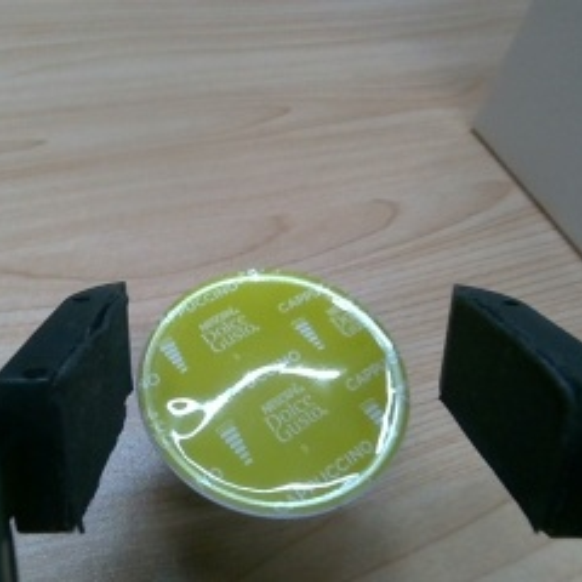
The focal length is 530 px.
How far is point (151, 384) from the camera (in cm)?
8.8
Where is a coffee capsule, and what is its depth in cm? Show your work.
Pixel: (272, 394)
Endpoints: (139, 395), (406, 395)
Span in the image = 406 - 139 = 267 px
Real span ≈ 4.4 cm
Depth = focal length × real span / span in the image = 530 × 4.4 / 267 = 8.7 cm
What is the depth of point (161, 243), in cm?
16.8
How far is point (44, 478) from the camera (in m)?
0.07
